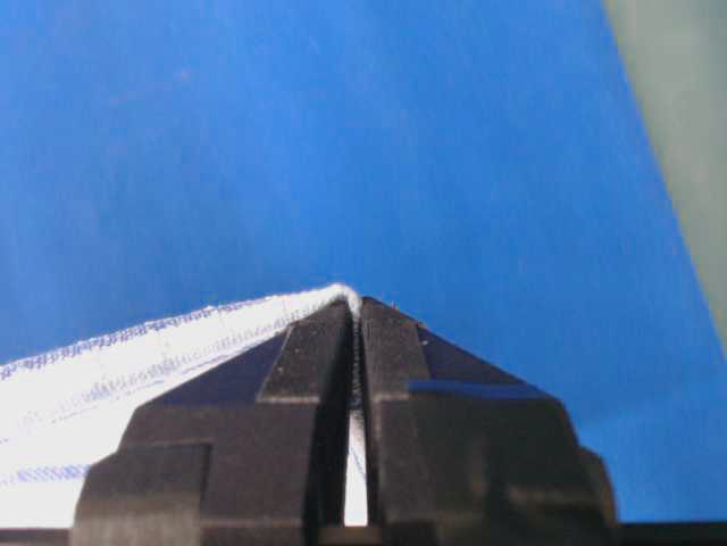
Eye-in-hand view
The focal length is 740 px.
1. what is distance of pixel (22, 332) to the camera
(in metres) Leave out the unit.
0.239
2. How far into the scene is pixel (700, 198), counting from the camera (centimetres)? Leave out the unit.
27.9
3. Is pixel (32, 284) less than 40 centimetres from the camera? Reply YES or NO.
YES.
